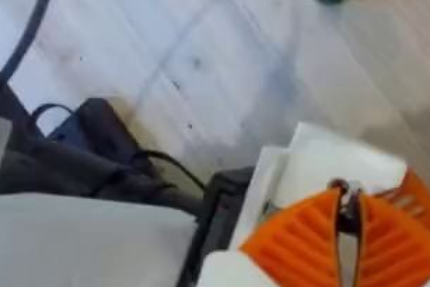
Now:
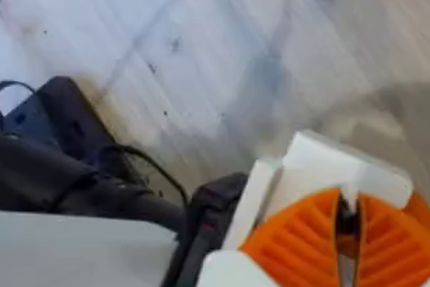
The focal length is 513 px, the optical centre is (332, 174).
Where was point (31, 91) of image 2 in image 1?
[69, 112]
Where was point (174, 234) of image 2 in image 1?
[193, 217]
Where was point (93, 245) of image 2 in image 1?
[125, 225]
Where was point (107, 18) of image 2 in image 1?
[135, 43]
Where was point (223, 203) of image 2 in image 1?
[236, 187]
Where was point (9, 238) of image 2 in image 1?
[55, 215]
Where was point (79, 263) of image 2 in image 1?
[113, 240]
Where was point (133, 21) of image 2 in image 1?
[158, 44]
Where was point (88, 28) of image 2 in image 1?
[119, 53]
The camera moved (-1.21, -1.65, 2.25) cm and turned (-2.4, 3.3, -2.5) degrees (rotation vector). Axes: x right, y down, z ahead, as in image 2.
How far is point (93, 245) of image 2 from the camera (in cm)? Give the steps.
In image 1: (125, 225)
Lens distortion: small
Corrected for the turn = (125, 225) rotated by (2.4, -3.3, 2.5) degrees = (89, 194)
Shift in y = 194 - 245 = -51 px
Pixels from centre = 194 - 174 = 20 px
Depth = (focal length * move down - pixels from centre * move ahead) / shift = (513 * (-1.65) - 20 * 2.25) / (-51) = (-846.45 - 45) / (-51) = -891.45 / (-51) = 17.5 cm
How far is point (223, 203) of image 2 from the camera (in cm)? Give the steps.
In image 1: (236, 187)
Lens distortion: small
Corrected for the turn = (236, 187) rotated by (2.4, -3.3, 2.5) degrees = (205, 161)
Shift in y = 161 - 203 = -42 px
Pixels from centre = 161 - 174 = -13 px
Depth = (focal length * move down - pixels from centre * move ahead) / shift = (513 * (-1.65) - (-13) * 2.25) / (-42) = (-846.45 - (-29.25)) / (-42) = -817.2 / (-42) = 19.5 cm
